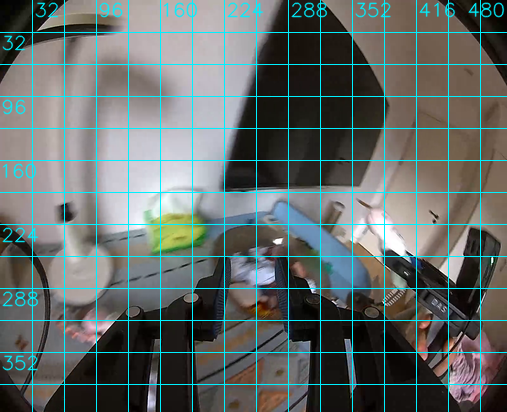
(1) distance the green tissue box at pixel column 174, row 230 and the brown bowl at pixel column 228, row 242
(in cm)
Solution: roughly 12.1 centimetres
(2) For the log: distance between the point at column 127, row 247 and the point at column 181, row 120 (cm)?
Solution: roughly 30.3 centimetres
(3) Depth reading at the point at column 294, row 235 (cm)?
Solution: roughly 64.1 centimetres
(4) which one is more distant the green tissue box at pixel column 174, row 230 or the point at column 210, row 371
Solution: the green tissue box at pixel column 174, row 230
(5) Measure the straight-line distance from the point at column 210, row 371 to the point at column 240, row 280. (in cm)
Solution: roughly 17.7 centimetres
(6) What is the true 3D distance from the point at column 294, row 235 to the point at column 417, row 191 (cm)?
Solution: roughly 207.8 centimetres
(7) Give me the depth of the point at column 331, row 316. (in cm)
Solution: roughly 6.3 centimetres
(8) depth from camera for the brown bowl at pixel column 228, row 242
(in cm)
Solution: roughly 42.0 centimetres
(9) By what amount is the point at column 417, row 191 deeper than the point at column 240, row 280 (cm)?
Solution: roughly 130.6 centimetres
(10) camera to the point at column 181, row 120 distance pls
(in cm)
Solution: roughly 35.6 centimetres
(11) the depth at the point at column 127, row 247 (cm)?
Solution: roughly 37.5 centimetres
